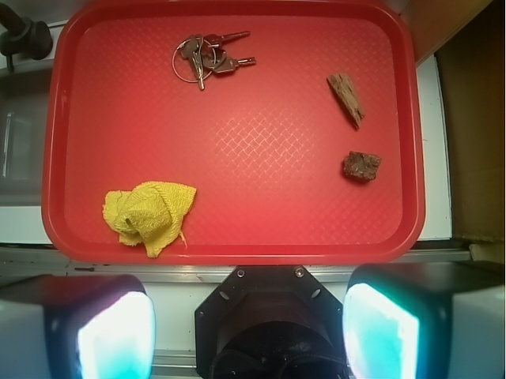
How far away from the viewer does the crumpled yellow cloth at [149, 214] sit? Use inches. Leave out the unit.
9.8

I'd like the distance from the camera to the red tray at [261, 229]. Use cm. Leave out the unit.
28.6

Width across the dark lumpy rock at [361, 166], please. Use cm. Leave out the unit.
3.8

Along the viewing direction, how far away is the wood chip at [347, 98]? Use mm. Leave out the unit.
285

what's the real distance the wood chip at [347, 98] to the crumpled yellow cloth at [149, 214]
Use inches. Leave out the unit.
9.6

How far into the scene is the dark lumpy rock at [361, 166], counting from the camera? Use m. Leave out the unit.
0.279

